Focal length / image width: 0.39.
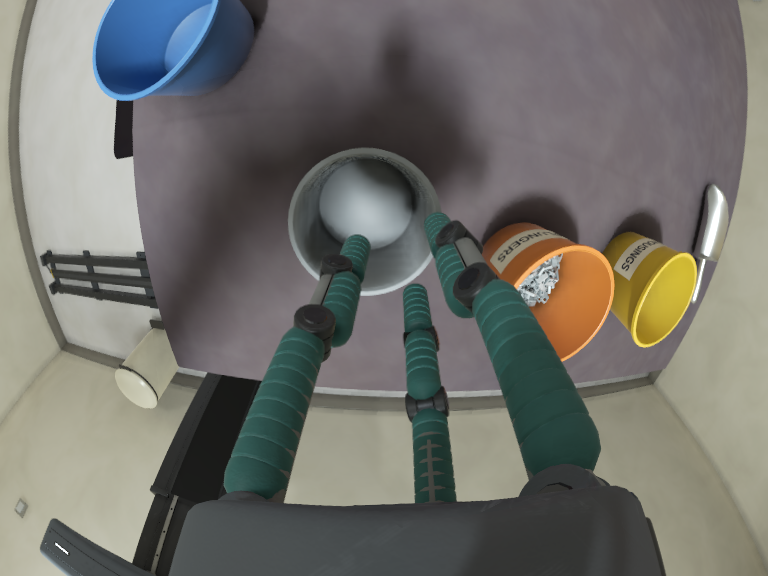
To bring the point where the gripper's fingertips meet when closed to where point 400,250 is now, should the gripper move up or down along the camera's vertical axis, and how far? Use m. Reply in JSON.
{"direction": "up", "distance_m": 0.023}

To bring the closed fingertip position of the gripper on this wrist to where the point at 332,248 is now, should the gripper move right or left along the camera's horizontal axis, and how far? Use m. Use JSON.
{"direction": "left", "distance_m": 0.060}

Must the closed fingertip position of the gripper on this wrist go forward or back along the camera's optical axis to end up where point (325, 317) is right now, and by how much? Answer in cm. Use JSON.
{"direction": "back", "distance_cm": 6.6}

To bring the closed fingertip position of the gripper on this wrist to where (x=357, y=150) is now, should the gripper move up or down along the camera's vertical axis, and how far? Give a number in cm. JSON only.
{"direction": "up", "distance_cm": 8.2}

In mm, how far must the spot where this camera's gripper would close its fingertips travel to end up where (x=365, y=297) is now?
169

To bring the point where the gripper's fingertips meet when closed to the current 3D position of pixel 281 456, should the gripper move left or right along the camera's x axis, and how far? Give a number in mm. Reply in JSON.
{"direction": "left", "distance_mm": 36}

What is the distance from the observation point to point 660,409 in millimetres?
1348

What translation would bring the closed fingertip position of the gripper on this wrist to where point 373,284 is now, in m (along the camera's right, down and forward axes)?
(-0.020, 0.010, 0.081)

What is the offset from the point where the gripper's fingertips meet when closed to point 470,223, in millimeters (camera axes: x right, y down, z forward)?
(79, -55, 128)

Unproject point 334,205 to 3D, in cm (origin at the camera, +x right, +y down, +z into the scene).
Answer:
(-4.8, -8.0, 27.8)

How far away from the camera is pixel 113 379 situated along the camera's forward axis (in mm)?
1184

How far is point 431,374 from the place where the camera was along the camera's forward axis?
12.6 cm

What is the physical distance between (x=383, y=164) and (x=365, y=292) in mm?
122

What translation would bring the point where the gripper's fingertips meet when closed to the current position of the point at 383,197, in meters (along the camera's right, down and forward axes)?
(-0.012, -0.075, 0.111)

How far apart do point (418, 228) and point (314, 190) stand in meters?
0.10

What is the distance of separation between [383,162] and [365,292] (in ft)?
0.40

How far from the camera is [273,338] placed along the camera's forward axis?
0.35 metres

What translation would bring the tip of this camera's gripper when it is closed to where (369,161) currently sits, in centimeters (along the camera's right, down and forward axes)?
(-2.5, -10.6, 9.4)

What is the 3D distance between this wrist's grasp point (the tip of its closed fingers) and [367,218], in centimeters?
13.5

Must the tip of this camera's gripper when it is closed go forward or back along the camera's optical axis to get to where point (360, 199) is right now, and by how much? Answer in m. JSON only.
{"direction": "forward", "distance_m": 0.110}
